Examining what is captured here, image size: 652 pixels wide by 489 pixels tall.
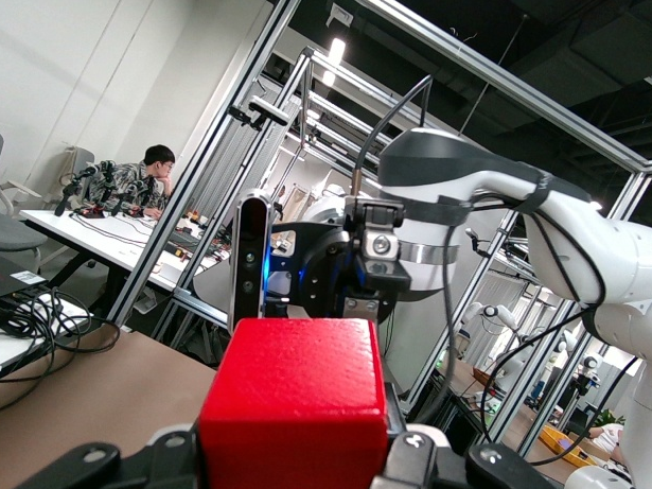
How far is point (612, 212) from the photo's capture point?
1267mm

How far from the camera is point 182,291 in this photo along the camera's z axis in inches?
69.98

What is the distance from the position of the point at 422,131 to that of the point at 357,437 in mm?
316

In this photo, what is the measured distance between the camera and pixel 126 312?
1142 millimetres

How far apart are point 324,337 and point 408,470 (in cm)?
4.4

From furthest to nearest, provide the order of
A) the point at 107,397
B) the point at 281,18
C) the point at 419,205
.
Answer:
the point at 281,18 → the point at 107,397 → the point at 419,205

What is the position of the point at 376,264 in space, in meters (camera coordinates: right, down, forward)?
(0.033, 0.013, 0.269)

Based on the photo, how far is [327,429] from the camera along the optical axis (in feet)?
0.32

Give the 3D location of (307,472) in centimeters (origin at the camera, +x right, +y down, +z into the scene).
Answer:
(-0.4, 5.7, 10.1)

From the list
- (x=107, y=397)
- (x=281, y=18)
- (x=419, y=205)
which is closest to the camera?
(x=419, y=205)

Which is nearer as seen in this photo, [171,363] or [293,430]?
[293,430]

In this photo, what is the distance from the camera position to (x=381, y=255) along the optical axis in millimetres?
273

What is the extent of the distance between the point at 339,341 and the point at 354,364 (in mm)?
11

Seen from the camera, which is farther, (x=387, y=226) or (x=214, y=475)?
(x=387, y=226)

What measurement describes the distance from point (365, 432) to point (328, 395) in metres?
0.01

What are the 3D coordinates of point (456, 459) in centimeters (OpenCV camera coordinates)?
(3.6, 6.0, 11.3)

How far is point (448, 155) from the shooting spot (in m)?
0.35

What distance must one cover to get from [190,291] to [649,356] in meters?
1.65

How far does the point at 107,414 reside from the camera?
0.80 meters

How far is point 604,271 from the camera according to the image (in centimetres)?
45.0

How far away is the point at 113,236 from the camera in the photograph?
2.06m

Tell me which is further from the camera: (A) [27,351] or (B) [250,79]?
(B) [250,79]
